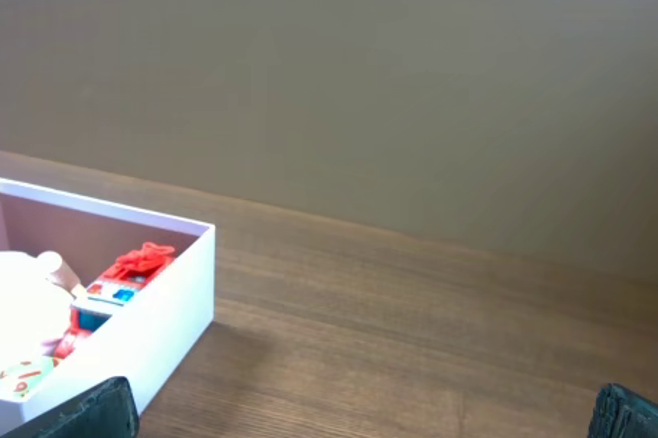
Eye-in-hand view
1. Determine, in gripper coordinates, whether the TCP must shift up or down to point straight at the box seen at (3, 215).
down
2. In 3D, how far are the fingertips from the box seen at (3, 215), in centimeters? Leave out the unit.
42.4
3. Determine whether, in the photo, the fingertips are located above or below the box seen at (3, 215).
below
